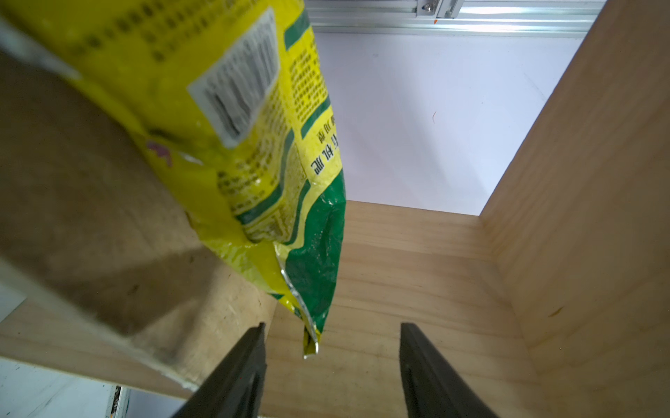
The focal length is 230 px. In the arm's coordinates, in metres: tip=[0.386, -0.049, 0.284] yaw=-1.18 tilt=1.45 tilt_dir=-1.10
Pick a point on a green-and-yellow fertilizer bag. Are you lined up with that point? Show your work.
Green-and-yellow fertilizer bag: at (203, 73)
Spot straight below the gripper: (202, 321)
Offset right in the image ≈ -0.018 m
Offset up in the image ≈ 0.087 m
Image right, in the arm's axes = (cos(yaw), sin(yaw)) = (cos(-1.18), sin(-1.18)) = (0.381, -0.925)
Image up, in the arm's axes = (-sin(yaw), cos(yaw)) = (0.925, 0.381)
Move = offset right * image right + offset up * image up = -0.018 * (0.381, -0.925) + 0.087 * (0.925, 0.381) = (0.074, 0.050) m
Goal = tip + move = (0.386, -0.049) + (0.074, 0.050) = (0.460, 0.001) m
Distance to move = sqrt(0.074^2 + 0.050^2) = 0.089 m
Lined up (within 0.02 m)? 0.089 >= 0.02, so no
